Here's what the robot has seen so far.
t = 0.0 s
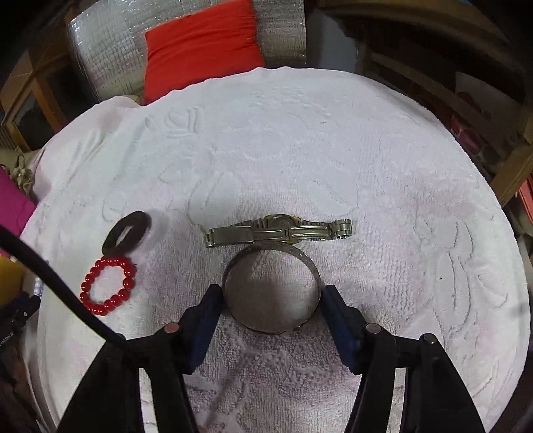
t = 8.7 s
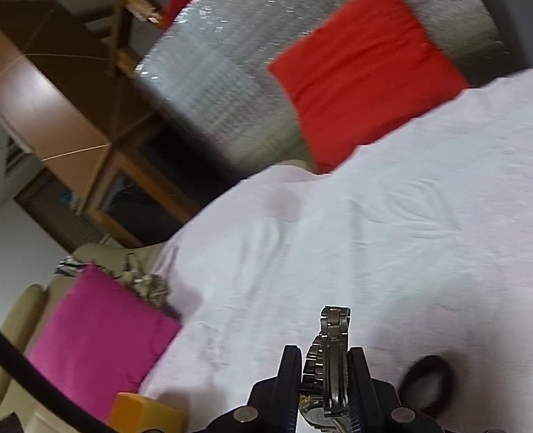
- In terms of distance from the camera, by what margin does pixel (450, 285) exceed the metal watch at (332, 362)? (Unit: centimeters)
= 10.9
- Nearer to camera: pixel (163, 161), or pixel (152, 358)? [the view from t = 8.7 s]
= pixel (152, 358)
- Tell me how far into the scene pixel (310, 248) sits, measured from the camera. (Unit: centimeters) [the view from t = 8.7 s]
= 44.0
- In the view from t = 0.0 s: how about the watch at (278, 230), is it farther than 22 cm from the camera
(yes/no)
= no
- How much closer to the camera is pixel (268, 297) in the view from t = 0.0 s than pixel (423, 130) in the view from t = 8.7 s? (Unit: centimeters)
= 33.0
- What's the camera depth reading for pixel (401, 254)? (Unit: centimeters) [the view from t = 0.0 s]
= 12.3
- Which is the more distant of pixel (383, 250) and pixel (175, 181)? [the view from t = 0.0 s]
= pixel (175, 181)
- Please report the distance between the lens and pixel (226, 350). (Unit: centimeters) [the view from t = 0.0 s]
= 10.3
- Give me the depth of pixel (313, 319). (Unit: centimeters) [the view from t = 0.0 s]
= 11.0
